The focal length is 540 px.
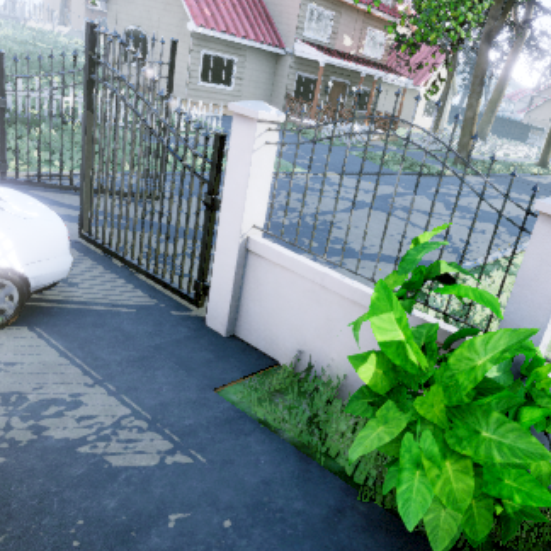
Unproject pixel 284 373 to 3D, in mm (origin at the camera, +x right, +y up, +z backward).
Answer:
(140, -1078, -5988)

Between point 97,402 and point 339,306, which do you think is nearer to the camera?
point 97,402

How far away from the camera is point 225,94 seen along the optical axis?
2557 centimetres

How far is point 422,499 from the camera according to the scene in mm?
2701

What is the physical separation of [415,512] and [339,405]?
2.34 m

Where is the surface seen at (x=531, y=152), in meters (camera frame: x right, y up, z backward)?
(22.46, 10.81, -45.09)

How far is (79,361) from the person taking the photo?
5.56 m

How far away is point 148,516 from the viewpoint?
3874 mm

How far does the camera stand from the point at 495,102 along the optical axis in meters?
46.4

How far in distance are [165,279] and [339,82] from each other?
81.8 feet

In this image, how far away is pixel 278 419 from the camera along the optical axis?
507 cm

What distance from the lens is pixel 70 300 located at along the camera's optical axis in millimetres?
6740

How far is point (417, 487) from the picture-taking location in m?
2.74

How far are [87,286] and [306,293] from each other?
300cm

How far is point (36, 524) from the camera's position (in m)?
3.72

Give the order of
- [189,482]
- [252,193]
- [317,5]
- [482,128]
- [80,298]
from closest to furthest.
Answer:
[189,482] < [252,193] < [80,298] < [317,5] < [482,128]

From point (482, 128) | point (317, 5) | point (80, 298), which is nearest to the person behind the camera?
point (80, 298)

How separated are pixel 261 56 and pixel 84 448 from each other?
2463 centimetres

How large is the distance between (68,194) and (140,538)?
8130mm

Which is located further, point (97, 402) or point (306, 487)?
point (97, 402)

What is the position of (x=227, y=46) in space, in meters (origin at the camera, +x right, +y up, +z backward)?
(-1.87, 9.88, -24.71)

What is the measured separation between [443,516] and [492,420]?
1012 millimetres
